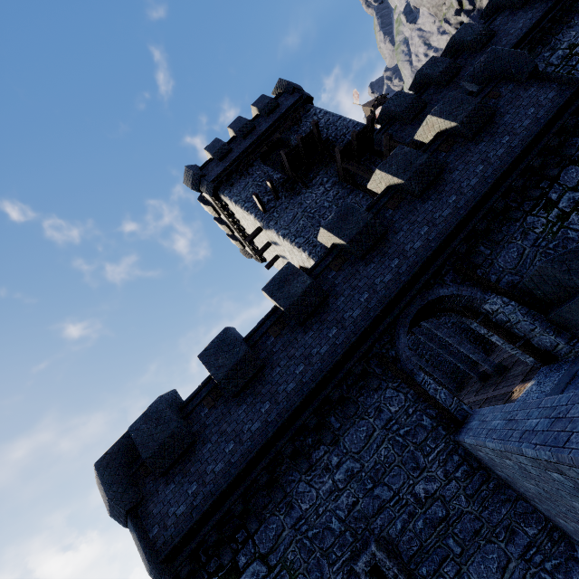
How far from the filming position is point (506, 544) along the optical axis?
6.38 meters

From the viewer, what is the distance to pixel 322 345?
8867 mm

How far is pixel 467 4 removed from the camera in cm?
7338

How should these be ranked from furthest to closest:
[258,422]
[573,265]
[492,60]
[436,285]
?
[492,60] > [436,285] > [258,422] > [573,265]

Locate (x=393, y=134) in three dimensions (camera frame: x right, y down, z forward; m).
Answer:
(5.49, -8.15, 15.21)

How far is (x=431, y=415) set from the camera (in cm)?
775

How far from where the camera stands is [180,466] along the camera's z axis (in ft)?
28.2

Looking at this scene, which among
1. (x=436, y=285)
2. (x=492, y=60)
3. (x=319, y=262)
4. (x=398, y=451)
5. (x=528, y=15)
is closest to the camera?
(x=398, y=451)

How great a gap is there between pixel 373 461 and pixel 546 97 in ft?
44.4

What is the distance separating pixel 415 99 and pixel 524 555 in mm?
18073

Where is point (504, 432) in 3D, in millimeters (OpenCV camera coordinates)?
(3421, 2283, 4609)

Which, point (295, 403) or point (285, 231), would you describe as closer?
point (295, 403)

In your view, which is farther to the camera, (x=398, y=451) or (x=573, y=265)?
(x=398, y=451)

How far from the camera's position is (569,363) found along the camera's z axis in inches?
294

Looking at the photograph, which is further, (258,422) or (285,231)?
(285,231)

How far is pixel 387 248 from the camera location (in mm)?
9578

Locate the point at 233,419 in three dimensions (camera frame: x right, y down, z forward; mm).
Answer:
(-1673, 3903, 8703)

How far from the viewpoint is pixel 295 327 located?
9352 millimetres

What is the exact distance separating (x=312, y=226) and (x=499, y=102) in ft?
31.5

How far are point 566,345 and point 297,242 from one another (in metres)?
12.4

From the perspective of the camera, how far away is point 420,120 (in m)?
15.1

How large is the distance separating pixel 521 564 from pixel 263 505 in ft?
19.5

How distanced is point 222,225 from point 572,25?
2475cm
